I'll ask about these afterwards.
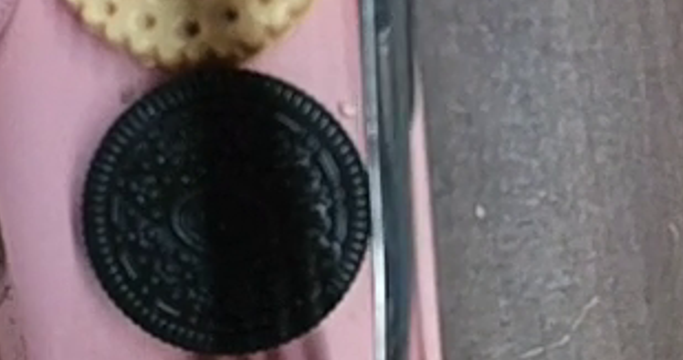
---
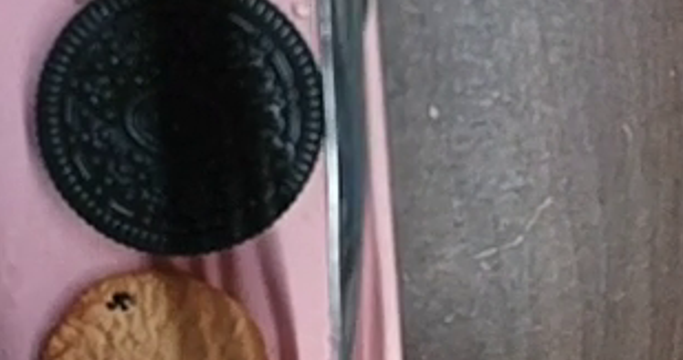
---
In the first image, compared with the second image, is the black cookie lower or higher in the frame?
Lower
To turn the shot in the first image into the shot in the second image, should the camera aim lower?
Yes
